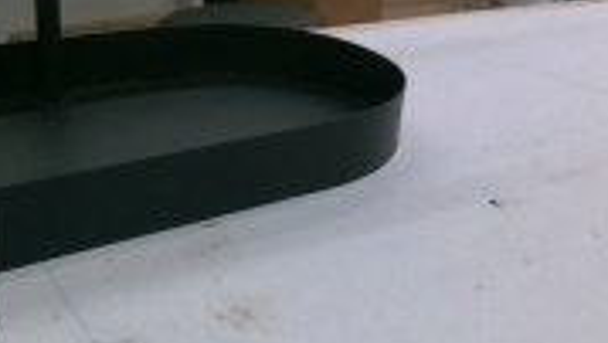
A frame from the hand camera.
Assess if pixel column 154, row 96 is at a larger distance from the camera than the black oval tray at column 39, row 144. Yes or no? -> Yes.
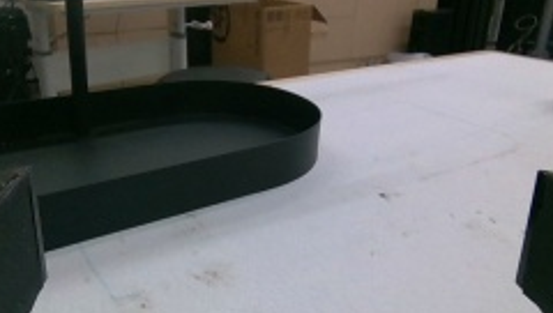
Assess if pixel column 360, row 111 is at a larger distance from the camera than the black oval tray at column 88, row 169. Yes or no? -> Yes.
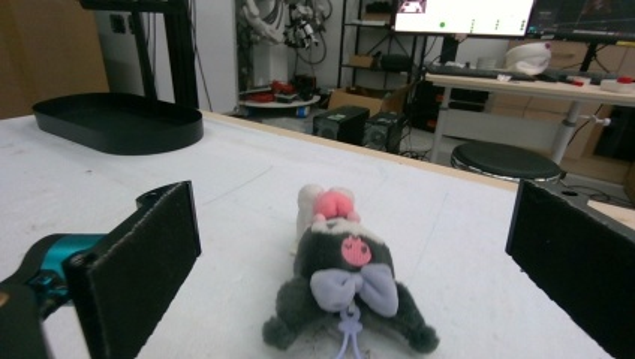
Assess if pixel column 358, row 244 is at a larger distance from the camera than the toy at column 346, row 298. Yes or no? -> Yes.
